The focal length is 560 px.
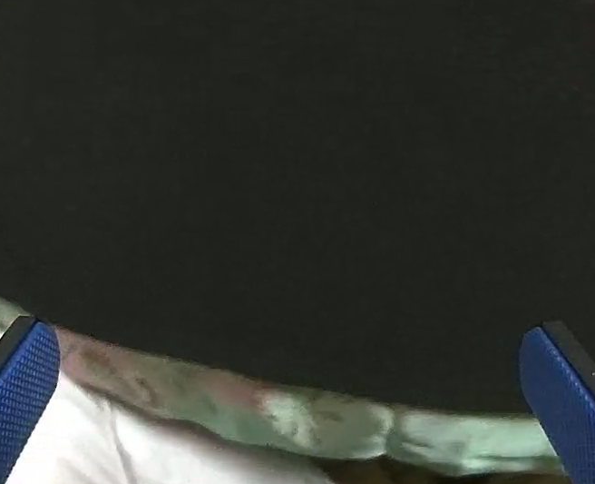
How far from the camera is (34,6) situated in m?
0.265

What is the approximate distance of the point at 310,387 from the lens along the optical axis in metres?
0.209

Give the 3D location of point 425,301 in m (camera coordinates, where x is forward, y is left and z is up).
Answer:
(0.209, -0.049, -0.023)

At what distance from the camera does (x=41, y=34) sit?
25.8cm

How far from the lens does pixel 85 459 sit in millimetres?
252

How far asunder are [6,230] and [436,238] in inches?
7.25

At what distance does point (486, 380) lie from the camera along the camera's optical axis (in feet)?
0.659

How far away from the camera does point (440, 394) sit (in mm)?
203

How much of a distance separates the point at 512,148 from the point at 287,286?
0.109 m

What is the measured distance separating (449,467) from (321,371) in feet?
0.290

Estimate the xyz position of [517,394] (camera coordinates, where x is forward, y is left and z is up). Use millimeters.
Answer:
(198, -84, -60)

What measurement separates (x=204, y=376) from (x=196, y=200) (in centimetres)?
7.4

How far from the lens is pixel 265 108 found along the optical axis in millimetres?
235

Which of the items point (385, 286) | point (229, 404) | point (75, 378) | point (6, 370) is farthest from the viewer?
point (75, 378)

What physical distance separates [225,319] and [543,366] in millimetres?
136

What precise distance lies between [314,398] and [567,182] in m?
0.138

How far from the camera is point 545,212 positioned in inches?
8.39

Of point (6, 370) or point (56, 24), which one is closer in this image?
point (6, 370)

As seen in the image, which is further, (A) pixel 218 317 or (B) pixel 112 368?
(B) pixel 112 368

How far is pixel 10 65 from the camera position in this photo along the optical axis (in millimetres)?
253

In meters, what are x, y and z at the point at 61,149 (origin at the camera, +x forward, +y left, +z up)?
(0.236, 0.107, 0.040)

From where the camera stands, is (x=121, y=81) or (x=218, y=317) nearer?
(x=218, y=317)

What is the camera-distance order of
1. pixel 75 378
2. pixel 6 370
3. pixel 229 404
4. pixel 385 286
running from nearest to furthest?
pixel 6 370 < pixel 385 286 < pixel 229 404 < pixel 75 378
